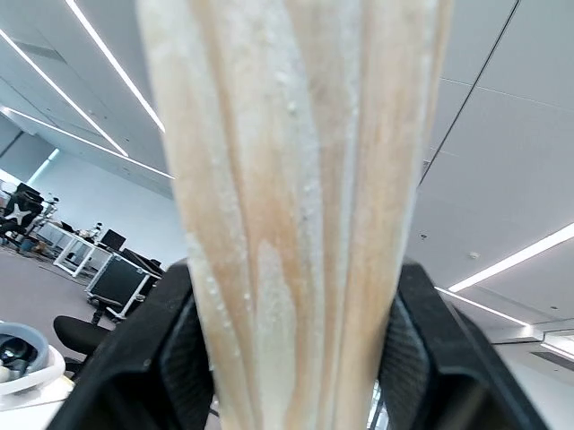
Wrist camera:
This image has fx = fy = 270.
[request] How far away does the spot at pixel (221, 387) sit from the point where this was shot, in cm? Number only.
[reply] 6.7
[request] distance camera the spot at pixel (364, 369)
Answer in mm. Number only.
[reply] 68
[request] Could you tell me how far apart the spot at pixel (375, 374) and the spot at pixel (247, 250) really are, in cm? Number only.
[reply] 4.6
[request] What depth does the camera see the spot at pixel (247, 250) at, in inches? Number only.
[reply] 2.2
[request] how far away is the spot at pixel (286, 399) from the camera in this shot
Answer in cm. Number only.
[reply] 6.7
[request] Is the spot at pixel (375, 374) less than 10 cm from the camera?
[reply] yes
